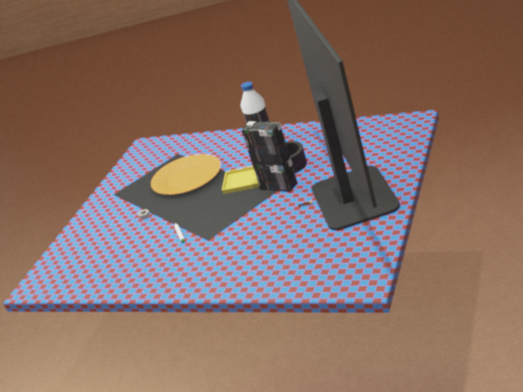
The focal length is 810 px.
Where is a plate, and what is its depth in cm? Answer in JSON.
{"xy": [185, 174], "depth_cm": 221.6}
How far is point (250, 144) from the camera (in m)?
1.968
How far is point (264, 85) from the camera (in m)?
4.170
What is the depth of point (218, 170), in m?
2.160
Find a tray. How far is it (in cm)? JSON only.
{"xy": [239, 180], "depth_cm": 211.0}
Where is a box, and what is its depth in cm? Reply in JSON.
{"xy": [270, 156], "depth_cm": 195.8}
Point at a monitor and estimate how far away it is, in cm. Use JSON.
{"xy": [339, 135], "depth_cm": 176.7}
